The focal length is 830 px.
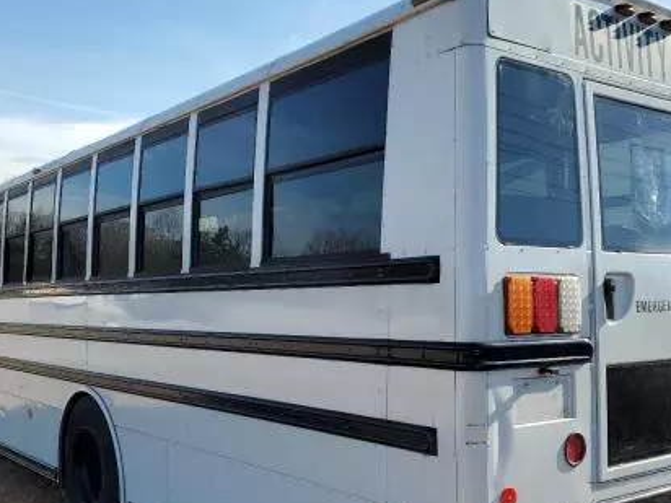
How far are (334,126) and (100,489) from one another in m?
3.09

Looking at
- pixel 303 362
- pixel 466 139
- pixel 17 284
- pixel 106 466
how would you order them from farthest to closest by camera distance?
pixel 17 284
pixel 106 466
pixel 303 362
pixel 466 139

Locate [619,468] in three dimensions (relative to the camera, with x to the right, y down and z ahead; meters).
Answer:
(1.15, 0.87, 3.30)

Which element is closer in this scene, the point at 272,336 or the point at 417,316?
the point at 417,316

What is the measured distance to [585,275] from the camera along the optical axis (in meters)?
3.25

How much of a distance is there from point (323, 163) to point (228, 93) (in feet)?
2.90

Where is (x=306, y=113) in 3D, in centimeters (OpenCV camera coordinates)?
(-12, -60, 367)

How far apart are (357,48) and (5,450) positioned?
5.14m

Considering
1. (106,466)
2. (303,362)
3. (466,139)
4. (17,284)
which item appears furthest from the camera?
(17,284)

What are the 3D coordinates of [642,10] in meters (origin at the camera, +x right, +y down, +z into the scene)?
(1.33, -1.04, 3.63)

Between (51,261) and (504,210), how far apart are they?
13.7 ft

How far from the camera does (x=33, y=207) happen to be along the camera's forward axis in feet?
21.7

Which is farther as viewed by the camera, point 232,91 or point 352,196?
point 232,91

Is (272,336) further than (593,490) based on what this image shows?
Yes

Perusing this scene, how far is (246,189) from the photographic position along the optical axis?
13.1 feet

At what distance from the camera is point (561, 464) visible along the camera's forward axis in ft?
10.1

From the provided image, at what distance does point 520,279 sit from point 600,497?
976 millimetres

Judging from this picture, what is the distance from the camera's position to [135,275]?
4976mm

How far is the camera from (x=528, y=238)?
121 inches

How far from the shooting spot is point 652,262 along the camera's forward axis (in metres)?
3.49

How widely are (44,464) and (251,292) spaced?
311 centimetres

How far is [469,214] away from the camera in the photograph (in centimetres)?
293

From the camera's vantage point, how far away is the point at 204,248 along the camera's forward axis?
170 inches
